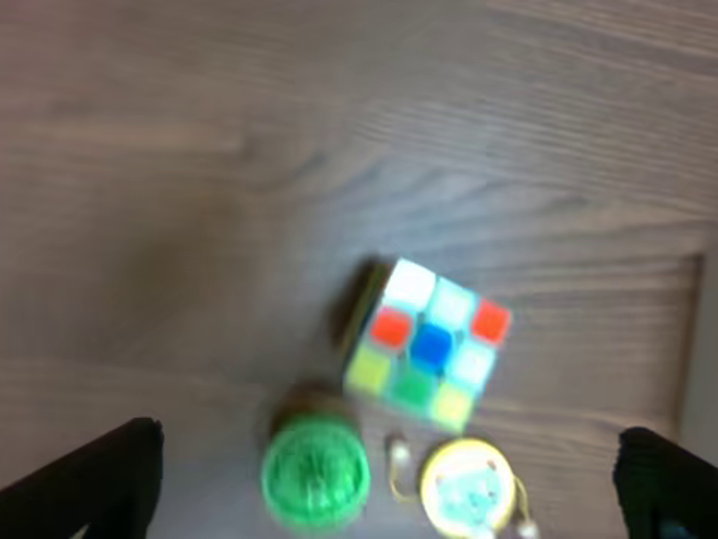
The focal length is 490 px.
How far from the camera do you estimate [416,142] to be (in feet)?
0.833

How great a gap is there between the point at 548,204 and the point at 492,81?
0.240 feet

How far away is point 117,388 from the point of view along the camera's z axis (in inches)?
9.57

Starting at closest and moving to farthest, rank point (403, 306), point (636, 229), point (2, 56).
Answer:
point (403, 306)
point (2, 56)
point (636, 229)

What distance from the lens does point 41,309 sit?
0.239 meters

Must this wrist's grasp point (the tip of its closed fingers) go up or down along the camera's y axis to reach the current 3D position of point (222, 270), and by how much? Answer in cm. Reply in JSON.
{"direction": "up", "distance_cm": 3.4}

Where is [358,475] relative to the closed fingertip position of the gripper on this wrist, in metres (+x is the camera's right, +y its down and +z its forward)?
(-0.006, 0.065, 0.139)

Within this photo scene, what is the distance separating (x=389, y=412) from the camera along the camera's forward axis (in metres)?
0.257

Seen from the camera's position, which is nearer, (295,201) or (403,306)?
(403,306)

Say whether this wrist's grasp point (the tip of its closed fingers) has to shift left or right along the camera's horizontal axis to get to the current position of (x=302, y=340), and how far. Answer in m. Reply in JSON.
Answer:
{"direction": "left", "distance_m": 0.034}

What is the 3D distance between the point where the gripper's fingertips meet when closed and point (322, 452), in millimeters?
148

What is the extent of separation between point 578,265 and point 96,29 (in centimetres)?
27.2

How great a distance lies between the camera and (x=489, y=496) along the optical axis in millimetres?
254

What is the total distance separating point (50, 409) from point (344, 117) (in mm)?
201

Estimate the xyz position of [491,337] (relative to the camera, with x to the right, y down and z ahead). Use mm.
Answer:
(56, 29, 202)

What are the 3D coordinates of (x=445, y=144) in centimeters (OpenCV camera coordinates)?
(4.6, -6.6, 25.5)

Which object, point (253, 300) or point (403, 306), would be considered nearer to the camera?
point (403, 306)

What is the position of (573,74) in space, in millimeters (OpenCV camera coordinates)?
(119, -109, 261)

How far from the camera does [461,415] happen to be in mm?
203

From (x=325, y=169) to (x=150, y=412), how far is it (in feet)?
0.486

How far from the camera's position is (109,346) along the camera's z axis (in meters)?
0.242

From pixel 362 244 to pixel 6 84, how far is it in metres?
0.180

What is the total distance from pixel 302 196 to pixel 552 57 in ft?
0.515

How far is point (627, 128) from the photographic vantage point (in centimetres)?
26.5

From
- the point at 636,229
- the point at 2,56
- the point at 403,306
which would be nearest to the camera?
the point at 403,306

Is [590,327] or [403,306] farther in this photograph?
[590,327]

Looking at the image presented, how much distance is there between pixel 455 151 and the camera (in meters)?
0.256
